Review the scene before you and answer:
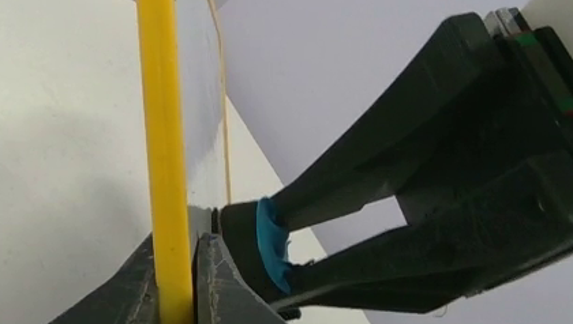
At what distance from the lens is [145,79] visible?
3.92 inches

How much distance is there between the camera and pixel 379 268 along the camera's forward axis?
201mm

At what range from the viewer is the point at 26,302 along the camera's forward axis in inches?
13.36

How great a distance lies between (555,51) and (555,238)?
55 mm

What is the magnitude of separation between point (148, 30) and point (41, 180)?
0.36 meters

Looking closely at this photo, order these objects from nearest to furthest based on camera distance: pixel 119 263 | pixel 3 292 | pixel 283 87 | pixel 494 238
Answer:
pixel 494 238, pixel 3 292, pixel 119 263, pixel 283 87

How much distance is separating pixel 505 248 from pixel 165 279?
11.1 cm

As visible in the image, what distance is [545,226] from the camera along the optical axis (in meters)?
0.17

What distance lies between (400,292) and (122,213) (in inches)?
12.19

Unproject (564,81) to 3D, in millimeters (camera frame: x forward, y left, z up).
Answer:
(182, -79, 23)

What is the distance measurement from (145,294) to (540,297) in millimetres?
720

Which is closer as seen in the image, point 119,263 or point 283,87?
point 119,263

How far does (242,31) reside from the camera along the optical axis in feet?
3.10

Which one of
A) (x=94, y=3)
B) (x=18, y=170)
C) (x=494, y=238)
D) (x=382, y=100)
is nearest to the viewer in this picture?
(x=494, y=238)

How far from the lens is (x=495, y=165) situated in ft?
0.64

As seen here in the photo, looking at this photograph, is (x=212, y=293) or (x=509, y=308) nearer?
(x=212, y=293)

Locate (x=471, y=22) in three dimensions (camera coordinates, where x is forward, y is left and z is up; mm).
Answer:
(187, -55, 42)

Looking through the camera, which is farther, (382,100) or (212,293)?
(382,100)

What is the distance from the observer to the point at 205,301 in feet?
0.32

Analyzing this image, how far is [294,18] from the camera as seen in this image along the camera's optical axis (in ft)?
2.97

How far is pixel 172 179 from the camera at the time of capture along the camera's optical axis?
0.10 meters

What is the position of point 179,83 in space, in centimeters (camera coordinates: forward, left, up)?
(10.1, 1.9, 1.4)

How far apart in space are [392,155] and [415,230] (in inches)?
1.15
